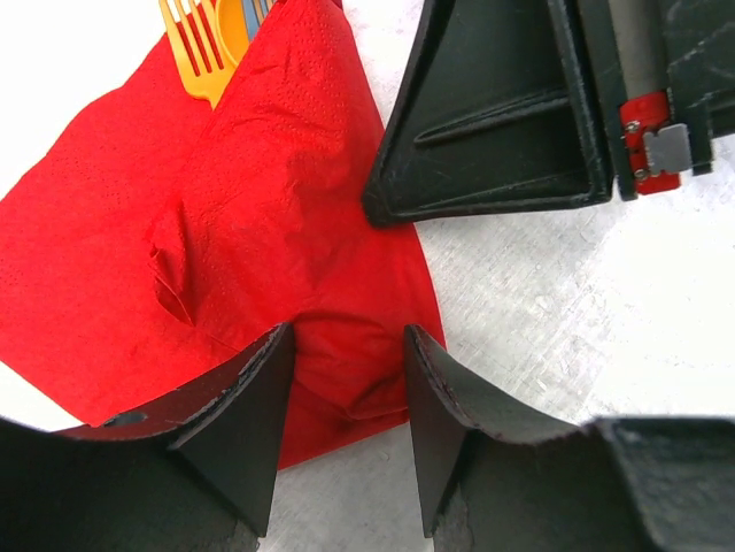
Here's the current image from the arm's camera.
Please find the distance between the fork near (204, 75) and the gripper's fingertips. [mm]
113
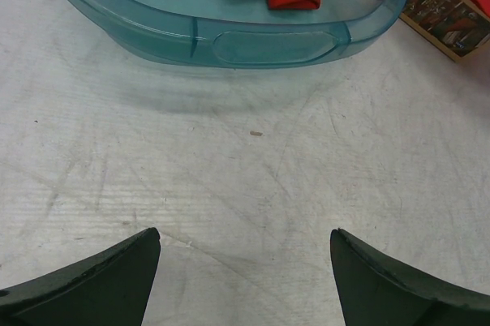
Please find the distance between the brown cardboard box near (453, 24) and the gripper's fingertips. [mm]
332
